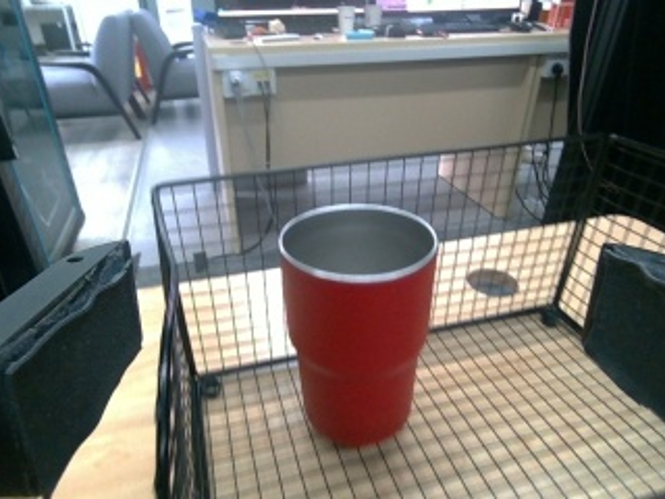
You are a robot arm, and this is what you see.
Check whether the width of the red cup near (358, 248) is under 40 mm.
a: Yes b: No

b

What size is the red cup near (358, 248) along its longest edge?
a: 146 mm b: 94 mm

a

